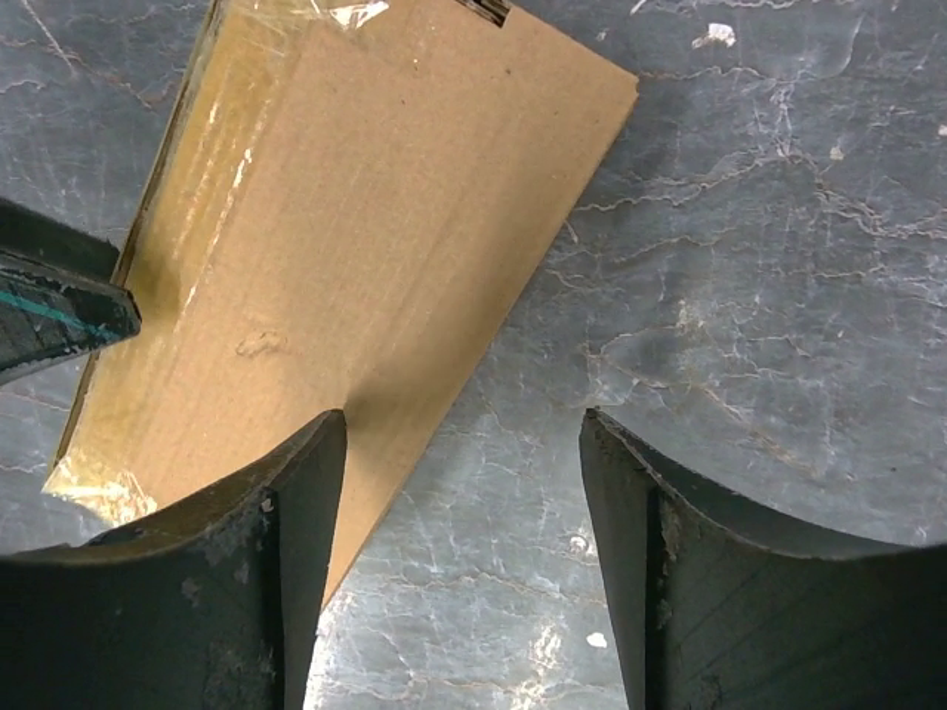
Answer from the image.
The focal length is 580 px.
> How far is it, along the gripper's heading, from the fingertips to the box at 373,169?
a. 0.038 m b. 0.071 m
a
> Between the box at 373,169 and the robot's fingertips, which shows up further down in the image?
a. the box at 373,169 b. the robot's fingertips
b
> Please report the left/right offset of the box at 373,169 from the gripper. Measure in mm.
Left by 20 mm
